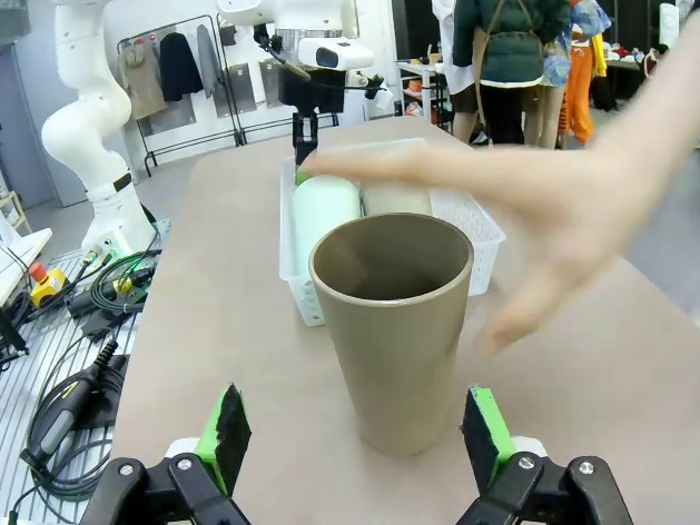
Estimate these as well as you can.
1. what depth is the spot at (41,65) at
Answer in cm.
274.6 cm
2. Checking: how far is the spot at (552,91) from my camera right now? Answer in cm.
186.9 cm
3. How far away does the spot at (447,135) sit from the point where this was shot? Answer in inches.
33.5 in
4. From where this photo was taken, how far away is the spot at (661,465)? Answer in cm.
21.3 cm
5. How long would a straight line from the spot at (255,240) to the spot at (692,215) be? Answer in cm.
283.4 cm
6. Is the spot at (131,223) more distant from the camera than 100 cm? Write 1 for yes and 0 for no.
0
